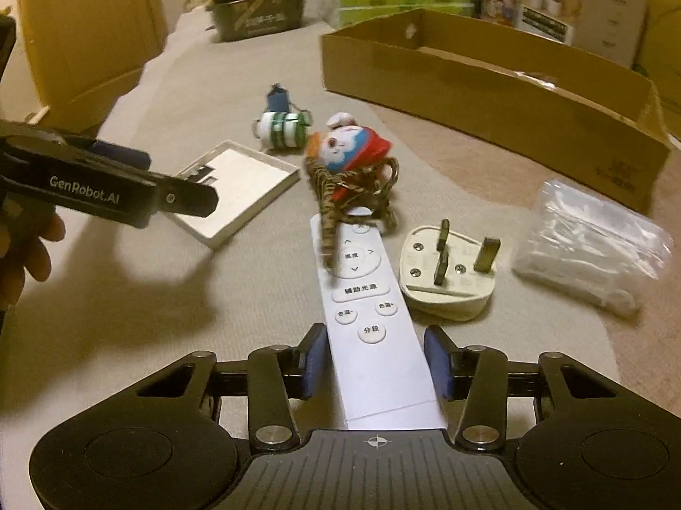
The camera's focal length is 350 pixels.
Q1. How wide is the small white plug, so I know how far to open the claw (m)?
A1. Close to 0.049 m.

Q2. Find the distance between the small white plug at <447, 272> and the white remote at <386, 391>. (Unit: m)
A2. Roughly 0.073 m in a straight line.

Q3. What's the depth of the cardboard box at <585, 117> in this frame (m)?
A3. 0.216 m.

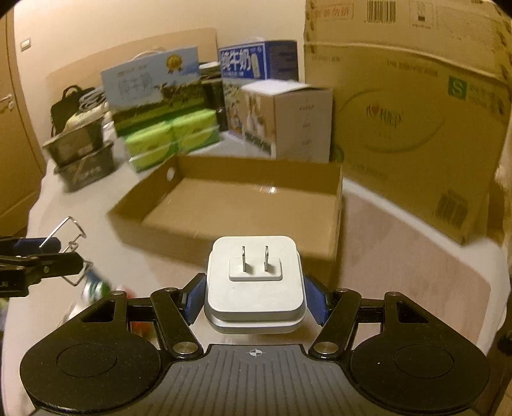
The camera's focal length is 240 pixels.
Q4. How wide is the white square two-pin plug adapter, so I know how far to open the claw (m)?
A4. Close to 0.050 m.

Q5. What's the depth of the white square two-pin plug adapter in this frame (m)?
A5. 0.122 m.

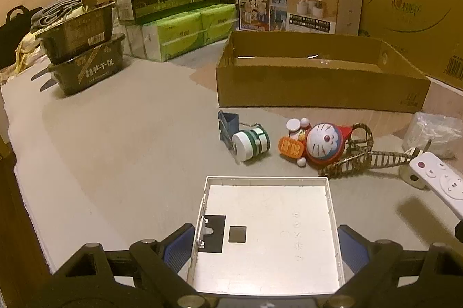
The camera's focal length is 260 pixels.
Q6. How wide is the green-and-white spool, so I know how far to open the claw (m)?
A6. Close to 0.039 m.

Q7. What's the depth of the cardboard box at <268, 68> in this frame (m)?
A7. 0.329 m.

